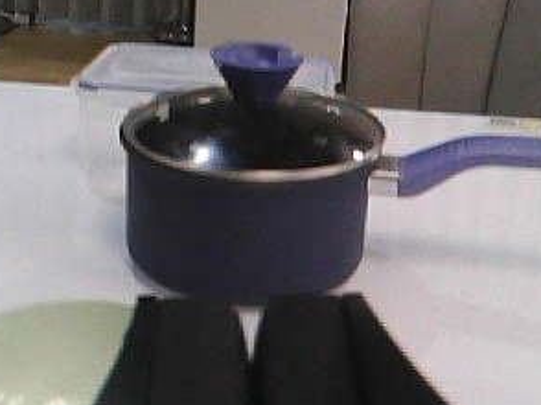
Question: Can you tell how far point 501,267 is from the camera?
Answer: 0.638 m.

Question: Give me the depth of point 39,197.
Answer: 0.690 m.

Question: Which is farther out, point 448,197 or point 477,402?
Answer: Point 448,197.

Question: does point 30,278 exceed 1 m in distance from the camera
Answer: No.

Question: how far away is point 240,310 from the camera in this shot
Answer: 0.557 m.

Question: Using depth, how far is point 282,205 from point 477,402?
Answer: 0.148 m.

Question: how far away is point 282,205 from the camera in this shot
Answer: 0.531 m.

